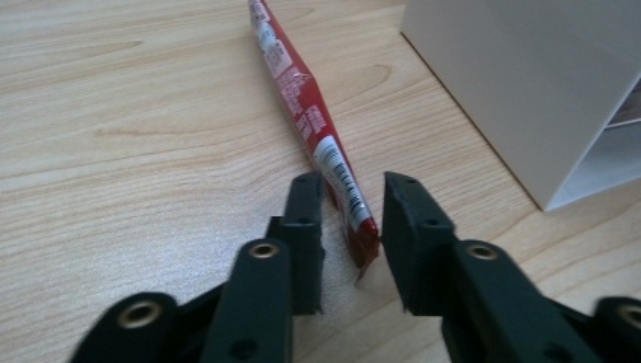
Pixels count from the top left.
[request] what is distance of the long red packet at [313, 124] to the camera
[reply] 10.6 cm
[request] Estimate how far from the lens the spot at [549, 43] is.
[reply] 10.9 cm
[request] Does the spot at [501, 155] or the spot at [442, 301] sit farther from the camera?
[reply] The spot at [501, 155]
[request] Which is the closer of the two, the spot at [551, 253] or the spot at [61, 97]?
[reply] The spot at [551, 253]
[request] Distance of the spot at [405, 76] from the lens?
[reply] 16.9 cm
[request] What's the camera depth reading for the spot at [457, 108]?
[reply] 15.9 cm
